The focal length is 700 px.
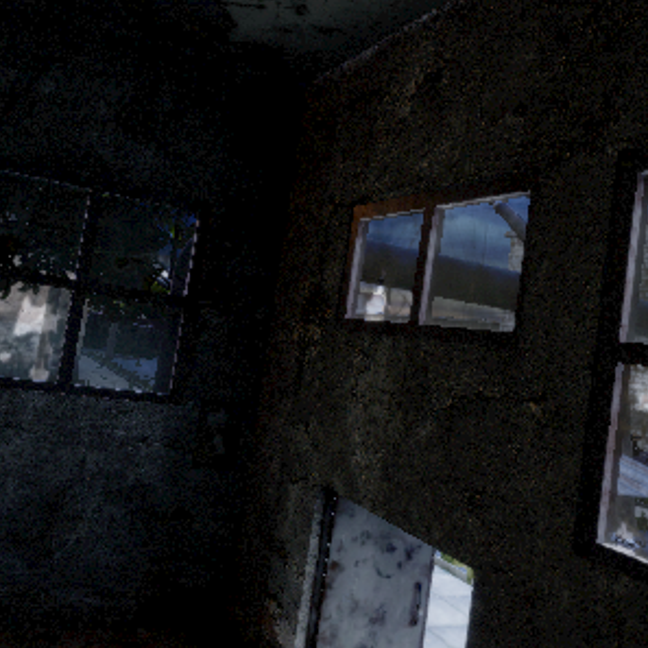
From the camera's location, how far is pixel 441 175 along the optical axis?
6091mm

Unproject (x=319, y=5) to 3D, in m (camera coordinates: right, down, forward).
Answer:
(-0.06, -3.18, 6.73)

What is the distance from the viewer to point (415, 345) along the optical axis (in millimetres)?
6104

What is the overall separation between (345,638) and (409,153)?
488 centimetres

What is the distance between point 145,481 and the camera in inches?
324

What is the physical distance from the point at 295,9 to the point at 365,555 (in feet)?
18.4

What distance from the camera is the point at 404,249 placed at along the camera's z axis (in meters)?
10.9

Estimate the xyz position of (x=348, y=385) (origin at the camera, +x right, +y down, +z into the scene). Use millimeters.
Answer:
(210, 574, 7007)

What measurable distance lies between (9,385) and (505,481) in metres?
5.34

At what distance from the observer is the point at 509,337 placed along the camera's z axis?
17.0 ft

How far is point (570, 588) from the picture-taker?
442 centimetres

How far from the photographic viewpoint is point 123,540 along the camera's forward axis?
321 inches

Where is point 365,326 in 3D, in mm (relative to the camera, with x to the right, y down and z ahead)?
(382, -8, 6943)

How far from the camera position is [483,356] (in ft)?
17.5

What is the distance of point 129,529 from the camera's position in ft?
26.8
